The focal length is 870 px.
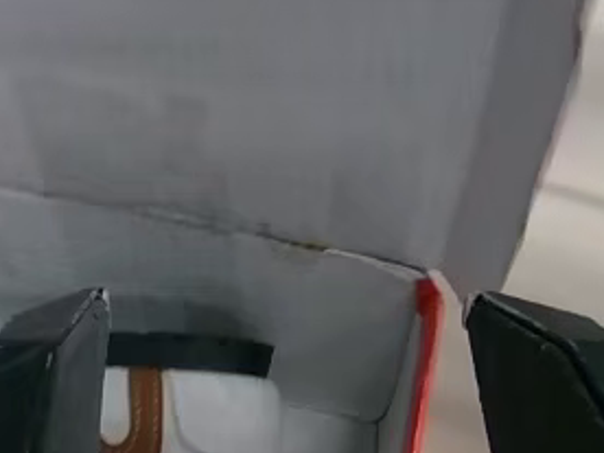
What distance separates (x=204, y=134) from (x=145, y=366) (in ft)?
0.219

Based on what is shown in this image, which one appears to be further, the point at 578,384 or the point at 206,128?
the point at 206,128

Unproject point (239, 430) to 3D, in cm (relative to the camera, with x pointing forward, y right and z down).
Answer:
(23.6, -1.7, 5.6)

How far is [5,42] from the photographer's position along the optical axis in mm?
210

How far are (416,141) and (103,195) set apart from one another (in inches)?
3.50

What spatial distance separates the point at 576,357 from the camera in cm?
7.9

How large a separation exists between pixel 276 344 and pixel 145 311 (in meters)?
0.043

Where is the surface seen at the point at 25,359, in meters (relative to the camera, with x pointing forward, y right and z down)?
(0.074, -0.025, 0.012)

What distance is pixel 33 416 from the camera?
0.222 feet

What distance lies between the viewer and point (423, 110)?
20.2 centimetres

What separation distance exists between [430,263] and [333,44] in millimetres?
70

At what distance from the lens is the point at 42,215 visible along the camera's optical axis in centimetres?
25.0

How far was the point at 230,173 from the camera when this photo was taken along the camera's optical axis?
0.225m

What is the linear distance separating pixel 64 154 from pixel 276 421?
9.6cm

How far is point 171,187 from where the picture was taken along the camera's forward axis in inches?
9.17

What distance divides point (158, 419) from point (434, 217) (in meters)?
0.090

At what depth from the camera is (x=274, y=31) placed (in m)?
0.194

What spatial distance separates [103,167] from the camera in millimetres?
233

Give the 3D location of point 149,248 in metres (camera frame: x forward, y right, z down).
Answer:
(0.250, -0.045, 0.006)

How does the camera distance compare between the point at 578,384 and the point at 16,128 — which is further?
the point at 16,128
